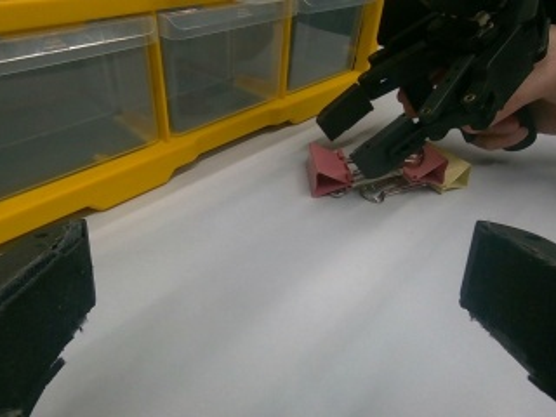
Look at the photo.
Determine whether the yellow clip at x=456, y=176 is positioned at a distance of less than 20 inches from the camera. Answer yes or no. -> yes
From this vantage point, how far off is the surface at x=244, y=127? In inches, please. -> 11.9 inches
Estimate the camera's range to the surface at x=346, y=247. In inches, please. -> 8.8 inches
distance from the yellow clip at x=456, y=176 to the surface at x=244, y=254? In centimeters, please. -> 15.9 centimeters
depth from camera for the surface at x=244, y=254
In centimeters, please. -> 21.3 centimeters
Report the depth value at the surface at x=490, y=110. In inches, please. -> 8.5 inches
